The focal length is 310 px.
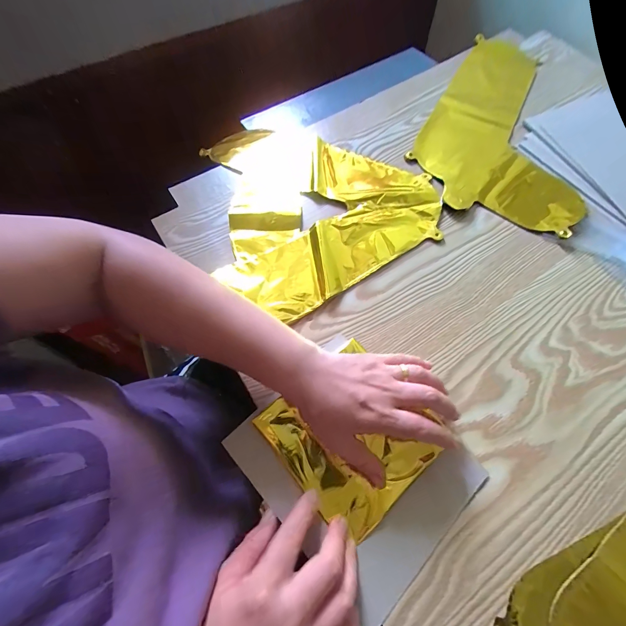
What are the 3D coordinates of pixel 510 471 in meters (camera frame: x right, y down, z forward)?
(0.184, 0.148, 0.289)

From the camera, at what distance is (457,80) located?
1.850ft

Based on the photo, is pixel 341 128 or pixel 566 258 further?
pixel 341 128

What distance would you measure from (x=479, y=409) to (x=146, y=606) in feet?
1.00

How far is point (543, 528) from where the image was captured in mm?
270

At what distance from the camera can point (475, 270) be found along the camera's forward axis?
0.39 meters

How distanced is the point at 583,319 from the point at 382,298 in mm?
232

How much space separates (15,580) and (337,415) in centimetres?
19.9

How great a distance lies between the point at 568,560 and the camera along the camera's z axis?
0.26 m

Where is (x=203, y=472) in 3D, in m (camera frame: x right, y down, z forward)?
(-0.119, 0.173, 0.337)

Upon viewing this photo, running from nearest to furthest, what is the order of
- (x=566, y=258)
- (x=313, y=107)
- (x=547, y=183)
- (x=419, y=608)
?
1. (x=419, y=608)
2. (x=566, y=258)
3. (x=547, y=183)
4. (x=313, y=107)

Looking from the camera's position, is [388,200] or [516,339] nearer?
[516,339]

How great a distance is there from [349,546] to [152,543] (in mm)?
149

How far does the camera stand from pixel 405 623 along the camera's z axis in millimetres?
242

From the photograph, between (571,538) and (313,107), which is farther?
(313,107)

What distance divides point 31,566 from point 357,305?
315mm

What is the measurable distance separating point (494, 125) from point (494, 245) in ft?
0.82

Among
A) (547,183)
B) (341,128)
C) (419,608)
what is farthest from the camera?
(341,128)

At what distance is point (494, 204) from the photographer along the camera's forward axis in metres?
0.43

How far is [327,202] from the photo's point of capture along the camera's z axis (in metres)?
0.43

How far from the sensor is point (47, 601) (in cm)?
14.4

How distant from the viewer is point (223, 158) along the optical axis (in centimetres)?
49.1

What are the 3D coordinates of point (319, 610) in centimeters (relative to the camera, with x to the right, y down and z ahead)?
(0.5, 20.3, 21.1)
